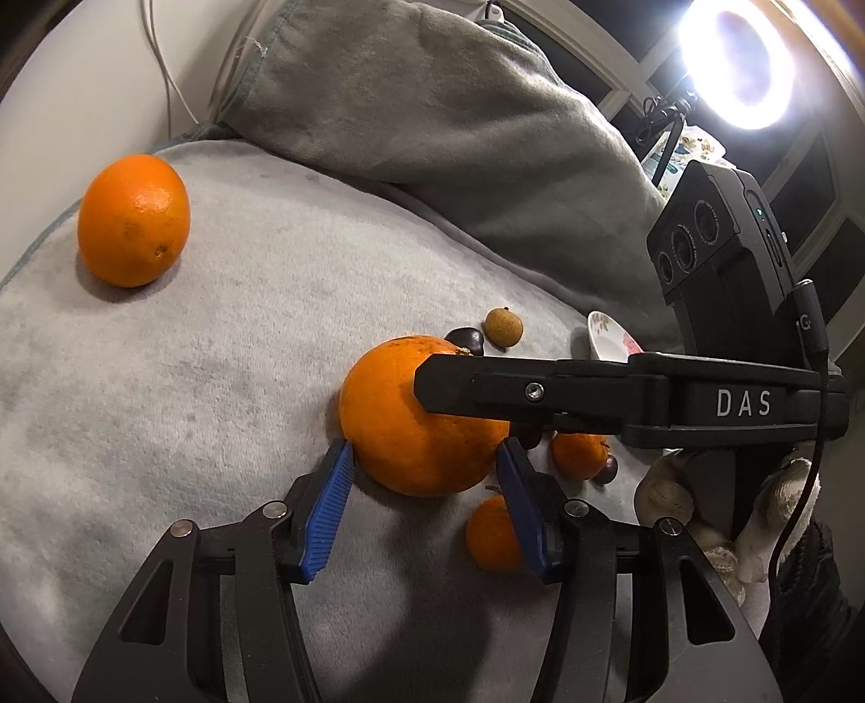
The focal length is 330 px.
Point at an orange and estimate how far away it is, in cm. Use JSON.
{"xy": [412, 450], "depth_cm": 10.7}
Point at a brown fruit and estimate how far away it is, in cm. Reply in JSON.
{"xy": [503, 328], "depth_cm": 23.2}
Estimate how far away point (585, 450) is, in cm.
18.3
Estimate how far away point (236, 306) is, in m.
0.143
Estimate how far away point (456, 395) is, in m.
0.099
